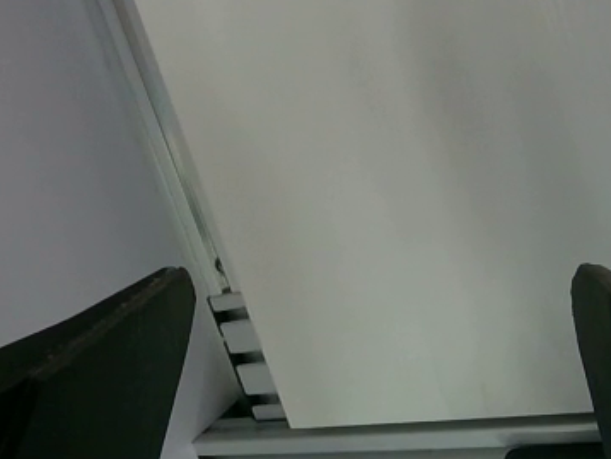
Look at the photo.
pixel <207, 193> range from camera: 37.8 cm
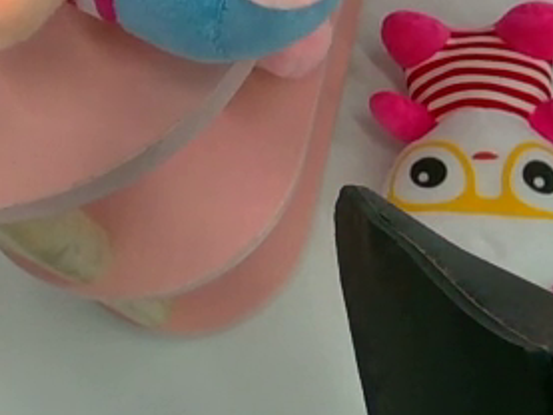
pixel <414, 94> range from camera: 54.1 cm
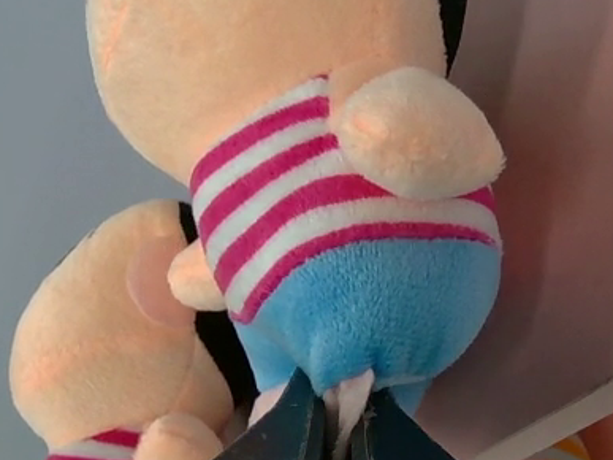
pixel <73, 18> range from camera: 55.7 cm
